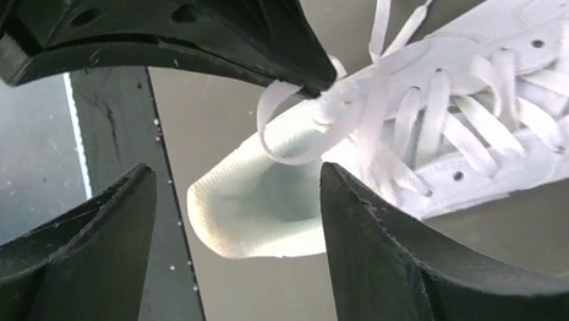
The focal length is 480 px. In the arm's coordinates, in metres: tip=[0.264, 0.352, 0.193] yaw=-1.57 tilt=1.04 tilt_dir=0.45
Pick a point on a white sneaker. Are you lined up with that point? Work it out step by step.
White sneaker: pixel (514, 98)
Spot straight below the gripper: (336, 158)
Error right in the image ≈ 0.066 m
Error up in the image ≈ 0.025 m
Image right, in the arm's axes = (cos(yaw), sin(yaw)) = (cos(-1.57), sin(-1.57)) = (0.001, -1.000)
Image up, in the arm's axes = (-sin(yaw), cos(yaw)) = (1.000, 0.001)
Move = error right × image right + error up × image up = 0.066 × (0.001, -1.000) + 0.025 × (1.000, 0.001) = (0.025, -0.066) m
Goal = tip + move = (0.264, 0.352) + (0.025, -0.066) = (0.289, 0.286) m
Length of the move = √(0.025² + (-0.066)²) = 0.071 m
Lined up (within 0.02 m)? 0.071 ≥ 0.02, so no
